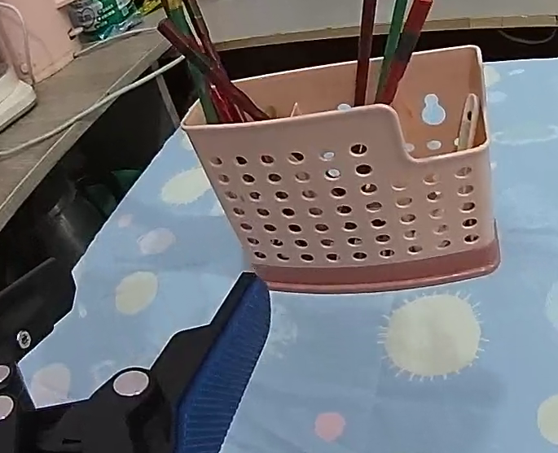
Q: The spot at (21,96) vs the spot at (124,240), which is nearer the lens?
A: the spot at (124,240)
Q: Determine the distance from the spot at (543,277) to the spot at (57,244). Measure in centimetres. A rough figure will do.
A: 67 cm
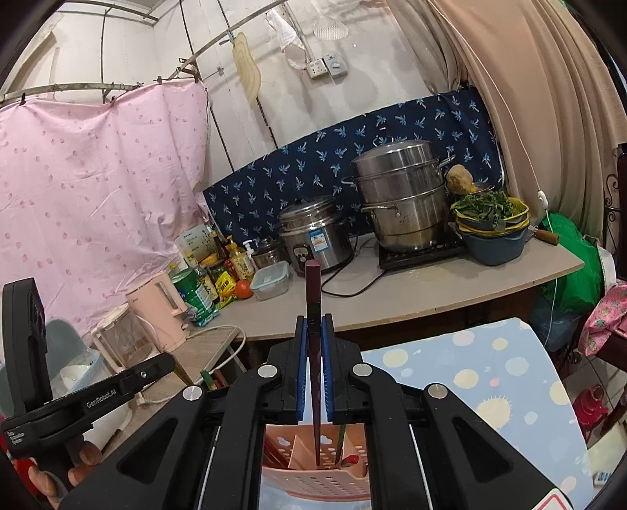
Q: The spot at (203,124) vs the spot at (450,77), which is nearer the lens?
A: the spot at (450,77)
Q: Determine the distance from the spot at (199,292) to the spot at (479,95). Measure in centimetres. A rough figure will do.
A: 139 cm
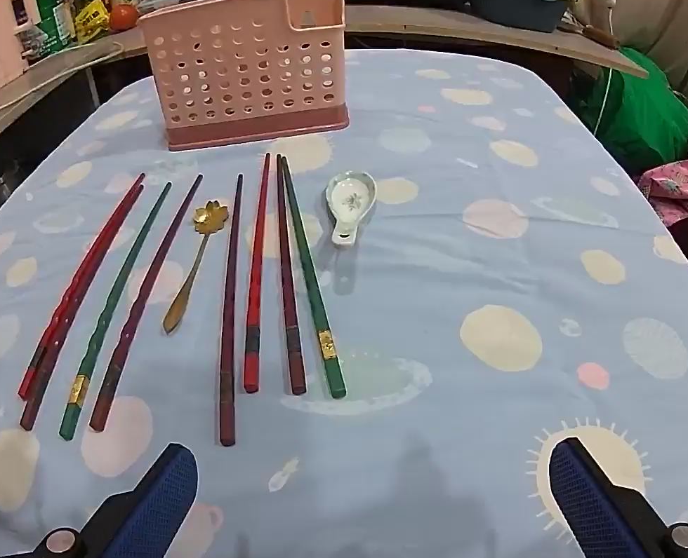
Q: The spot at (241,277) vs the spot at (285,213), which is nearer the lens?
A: the spot at (241,277)
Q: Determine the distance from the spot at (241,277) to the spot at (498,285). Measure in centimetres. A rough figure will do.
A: 16 cm
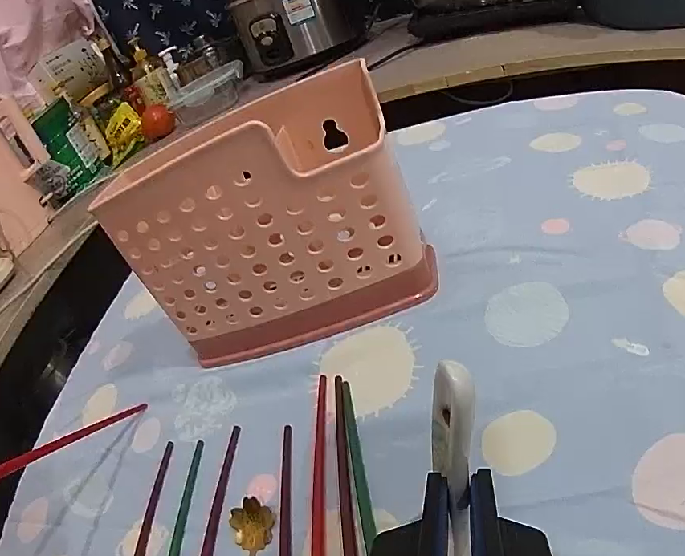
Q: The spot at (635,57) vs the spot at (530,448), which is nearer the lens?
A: the spot at (530,448)
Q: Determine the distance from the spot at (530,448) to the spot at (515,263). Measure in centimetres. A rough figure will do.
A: 13 cm
